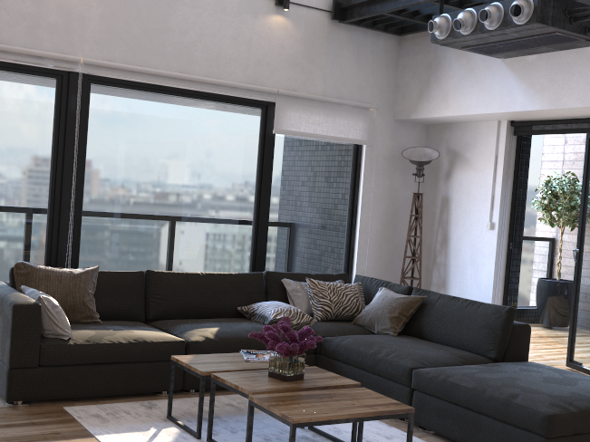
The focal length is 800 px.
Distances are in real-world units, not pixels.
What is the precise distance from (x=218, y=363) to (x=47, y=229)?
211cm

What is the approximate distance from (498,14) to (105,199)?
121 inches

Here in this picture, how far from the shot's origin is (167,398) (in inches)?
192

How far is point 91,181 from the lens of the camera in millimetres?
5909

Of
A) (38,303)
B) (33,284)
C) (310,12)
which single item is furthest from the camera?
(310,12)

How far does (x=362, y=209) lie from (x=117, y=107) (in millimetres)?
2354

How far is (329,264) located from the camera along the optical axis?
708 cm

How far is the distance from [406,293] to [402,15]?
2275 mm

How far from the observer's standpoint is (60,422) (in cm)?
422

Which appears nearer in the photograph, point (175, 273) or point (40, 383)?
point (40, 383)

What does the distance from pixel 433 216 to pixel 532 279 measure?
324 centimetres

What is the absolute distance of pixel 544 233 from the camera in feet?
33.7

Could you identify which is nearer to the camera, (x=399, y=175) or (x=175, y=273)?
(x=175, y=273)

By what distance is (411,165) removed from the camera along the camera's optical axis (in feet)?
24.3

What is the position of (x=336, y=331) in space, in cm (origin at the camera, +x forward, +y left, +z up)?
(564, -29, -77)

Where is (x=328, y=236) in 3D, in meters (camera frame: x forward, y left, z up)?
(7.06, -0.29, -0.14)

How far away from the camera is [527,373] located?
180 inches

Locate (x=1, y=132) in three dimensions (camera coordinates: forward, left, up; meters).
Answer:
(5.55, 2.02, 0.61)

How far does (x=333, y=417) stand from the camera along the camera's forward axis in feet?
11.3

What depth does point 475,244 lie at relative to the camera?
686 cm

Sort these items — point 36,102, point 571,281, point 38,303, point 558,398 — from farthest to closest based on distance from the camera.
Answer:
1. point 571,281
2. point 36,102
3. point 38,303
4. point 558,398

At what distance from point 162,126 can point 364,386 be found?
2.56m

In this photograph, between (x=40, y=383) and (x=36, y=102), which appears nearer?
(x=40, y=383)
